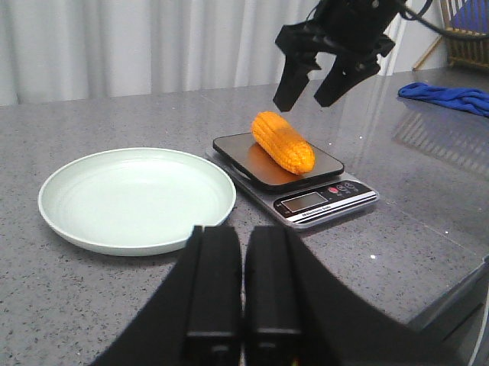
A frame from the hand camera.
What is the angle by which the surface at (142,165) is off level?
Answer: 23°
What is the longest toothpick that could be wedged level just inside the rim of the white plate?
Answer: 18.9 cm
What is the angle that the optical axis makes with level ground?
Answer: 30°
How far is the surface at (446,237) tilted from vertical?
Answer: 90°
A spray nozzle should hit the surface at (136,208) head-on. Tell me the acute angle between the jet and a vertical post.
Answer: 1°
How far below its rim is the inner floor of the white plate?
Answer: 2.2 cm
